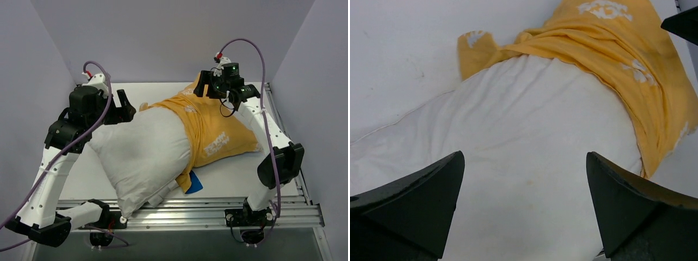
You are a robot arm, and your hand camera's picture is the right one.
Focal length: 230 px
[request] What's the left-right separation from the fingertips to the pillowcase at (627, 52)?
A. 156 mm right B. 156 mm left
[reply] A. 156 mm right
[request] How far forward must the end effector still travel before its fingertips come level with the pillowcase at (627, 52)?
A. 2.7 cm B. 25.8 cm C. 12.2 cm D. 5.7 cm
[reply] B. 25.8 cm
